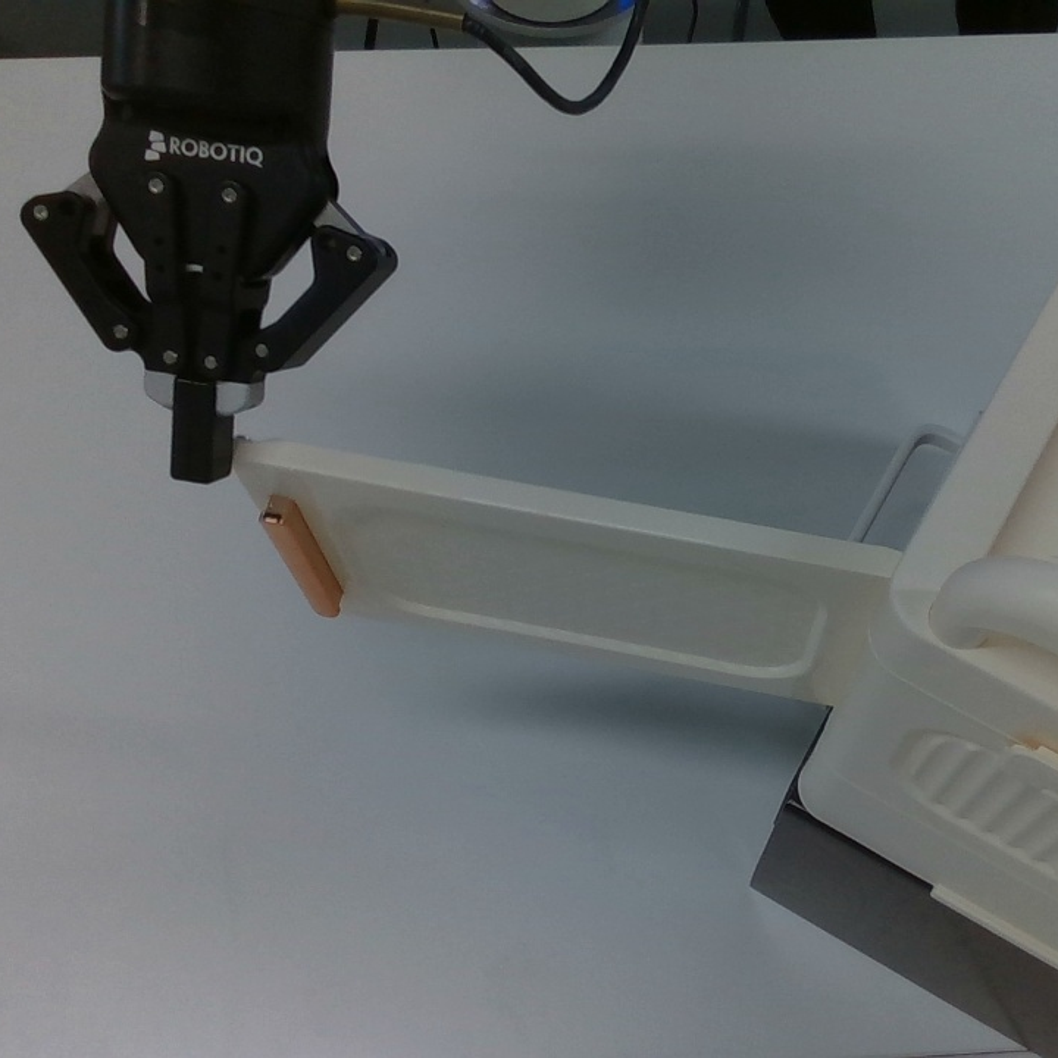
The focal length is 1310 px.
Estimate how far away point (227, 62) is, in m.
0.41
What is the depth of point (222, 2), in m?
0.41
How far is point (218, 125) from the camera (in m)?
0.44
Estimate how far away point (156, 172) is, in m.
0.44
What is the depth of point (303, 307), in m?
0.45
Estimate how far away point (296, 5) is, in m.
0.42
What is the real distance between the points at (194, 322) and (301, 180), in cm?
7.2
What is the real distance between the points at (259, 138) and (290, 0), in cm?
4.6
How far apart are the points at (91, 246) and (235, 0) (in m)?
0.10
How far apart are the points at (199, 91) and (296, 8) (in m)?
0.04
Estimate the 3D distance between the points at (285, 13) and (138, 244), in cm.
9.5
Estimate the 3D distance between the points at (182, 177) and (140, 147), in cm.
1.7
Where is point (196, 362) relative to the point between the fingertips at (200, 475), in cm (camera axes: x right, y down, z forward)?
0.3, -4.0, -1.3
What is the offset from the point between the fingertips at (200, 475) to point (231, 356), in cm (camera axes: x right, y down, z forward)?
1.9, -4.0, -2.2
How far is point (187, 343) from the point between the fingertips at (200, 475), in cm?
5.0
